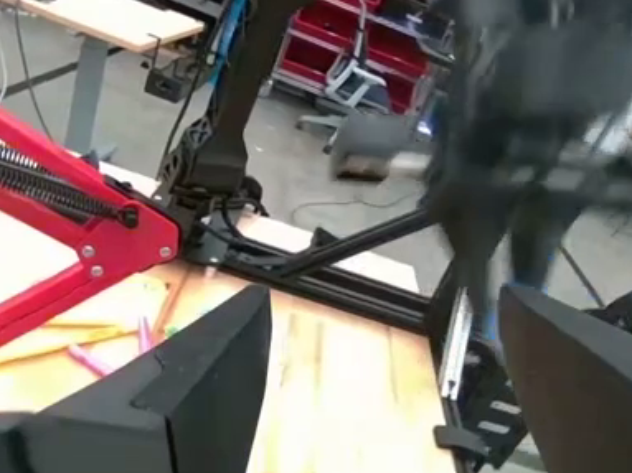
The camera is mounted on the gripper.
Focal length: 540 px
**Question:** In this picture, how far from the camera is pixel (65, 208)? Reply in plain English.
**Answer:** It's roughly 277 millimeters from the lens.

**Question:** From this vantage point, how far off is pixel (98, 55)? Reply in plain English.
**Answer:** I'd estimate 2087 millimeters.

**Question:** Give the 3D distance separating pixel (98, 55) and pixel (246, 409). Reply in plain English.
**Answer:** About 2288 millimeters.

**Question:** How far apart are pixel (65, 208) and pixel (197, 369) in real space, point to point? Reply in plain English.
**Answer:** roughly 238 millimeters

